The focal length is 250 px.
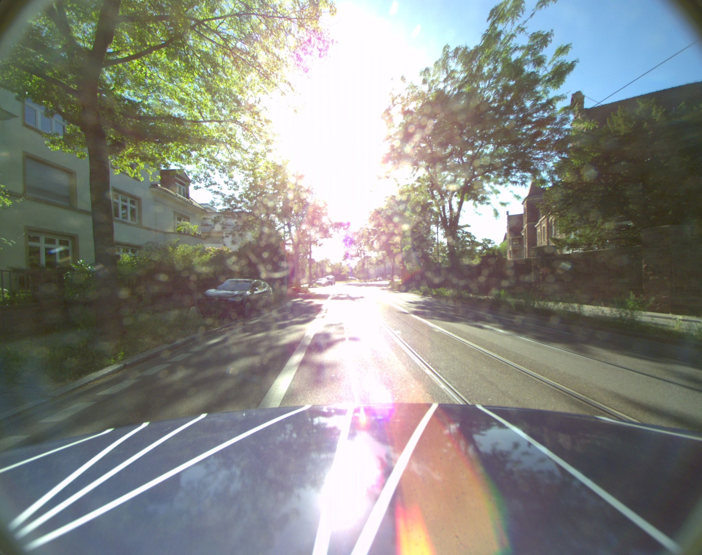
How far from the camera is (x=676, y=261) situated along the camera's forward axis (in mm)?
7623

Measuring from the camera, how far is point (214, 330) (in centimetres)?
795

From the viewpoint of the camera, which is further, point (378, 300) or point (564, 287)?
point (378, 300)

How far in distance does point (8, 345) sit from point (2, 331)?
0.37 meters

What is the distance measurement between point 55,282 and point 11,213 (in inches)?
257

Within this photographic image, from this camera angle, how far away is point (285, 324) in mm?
9141

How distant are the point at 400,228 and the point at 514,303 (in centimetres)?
1769

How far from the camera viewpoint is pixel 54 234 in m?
11.5

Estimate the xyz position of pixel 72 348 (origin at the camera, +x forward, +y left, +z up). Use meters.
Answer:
(5.33, 6.04, -1.47)

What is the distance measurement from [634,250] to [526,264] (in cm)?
514

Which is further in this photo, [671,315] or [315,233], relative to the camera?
[315,233]

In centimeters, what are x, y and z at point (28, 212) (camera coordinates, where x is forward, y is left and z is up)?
(1055, 1385, 288)

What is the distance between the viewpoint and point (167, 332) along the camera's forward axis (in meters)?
6.73

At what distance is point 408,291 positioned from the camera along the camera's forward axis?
2499 cm

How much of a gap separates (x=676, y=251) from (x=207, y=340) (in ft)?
47.5

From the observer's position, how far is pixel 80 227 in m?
12.6

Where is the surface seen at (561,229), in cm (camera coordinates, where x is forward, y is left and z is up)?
(1760, -1493, 359)

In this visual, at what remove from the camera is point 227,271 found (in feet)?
72.1

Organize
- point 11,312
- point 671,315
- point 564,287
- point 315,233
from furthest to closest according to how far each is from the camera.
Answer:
point 315,233, point 564,287, point 671,315, point 11,312

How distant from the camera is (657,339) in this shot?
5.69m

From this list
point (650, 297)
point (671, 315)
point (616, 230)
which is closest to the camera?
point (671, 315)

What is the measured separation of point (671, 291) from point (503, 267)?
8.09 meters

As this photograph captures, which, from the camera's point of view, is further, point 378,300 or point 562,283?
point 378,300
